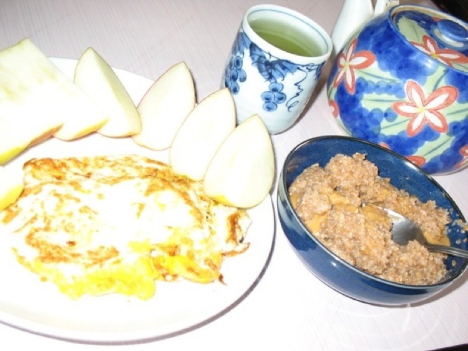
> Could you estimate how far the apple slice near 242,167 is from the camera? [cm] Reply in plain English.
Judging by eye, the apple slice near 242,167 is 42.5 cm from the camera.
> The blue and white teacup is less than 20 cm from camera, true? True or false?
False.
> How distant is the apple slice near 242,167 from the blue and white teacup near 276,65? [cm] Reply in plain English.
The apple slice near 242,167 lies at a distance from the blue and white teacup near 276,65 of about 7.4 cm.
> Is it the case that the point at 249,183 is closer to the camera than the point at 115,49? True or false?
True.
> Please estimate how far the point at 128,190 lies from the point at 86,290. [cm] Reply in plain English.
The point at 86,290 lies at a distance from the point at 128,190 of about 7.1 cm.
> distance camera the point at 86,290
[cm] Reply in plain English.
The depth of the point at 86,290 is 37.2 cm.
